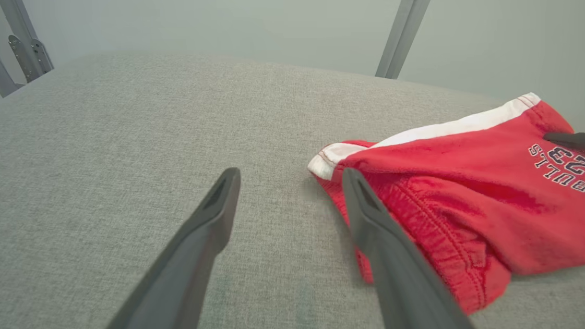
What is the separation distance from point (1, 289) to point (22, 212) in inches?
2.07

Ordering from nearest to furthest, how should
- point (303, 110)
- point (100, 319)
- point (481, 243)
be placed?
point (100, 319), point (481, 243), point (303, 110)

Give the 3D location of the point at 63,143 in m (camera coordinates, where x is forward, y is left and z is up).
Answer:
(0.207, 0.198, 0.019)

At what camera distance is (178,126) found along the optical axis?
9.35 inches

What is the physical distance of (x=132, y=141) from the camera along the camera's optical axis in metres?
0.216

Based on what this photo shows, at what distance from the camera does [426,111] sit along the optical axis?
32.1cm

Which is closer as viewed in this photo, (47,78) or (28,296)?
(28,296)

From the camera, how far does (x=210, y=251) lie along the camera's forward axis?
0.250 feet

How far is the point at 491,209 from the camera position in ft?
0.513

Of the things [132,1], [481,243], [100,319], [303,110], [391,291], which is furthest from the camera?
[132,1]

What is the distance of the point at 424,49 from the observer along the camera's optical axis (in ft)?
2.281

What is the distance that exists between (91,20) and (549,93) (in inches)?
52.42

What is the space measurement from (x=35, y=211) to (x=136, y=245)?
0.080 metres

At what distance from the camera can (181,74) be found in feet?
1.045

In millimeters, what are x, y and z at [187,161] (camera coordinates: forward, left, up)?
(206, 87, 2)

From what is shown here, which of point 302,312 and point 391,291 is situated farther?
point 302,312

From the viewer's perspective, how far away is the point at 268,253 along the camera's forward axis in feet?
0.534

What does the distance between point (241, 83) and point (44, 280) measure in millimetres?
259

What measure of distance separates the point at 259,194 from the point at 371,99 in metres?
0.214

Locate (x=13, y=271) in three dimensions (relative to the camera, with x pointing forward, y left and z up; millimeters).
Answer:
(134, 162, -63)

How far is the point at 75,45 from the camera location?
0.675 metres

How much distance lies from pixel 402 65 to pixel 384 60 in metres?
0.059

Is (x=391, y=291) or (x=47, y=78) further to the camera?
(x=47, y=78)
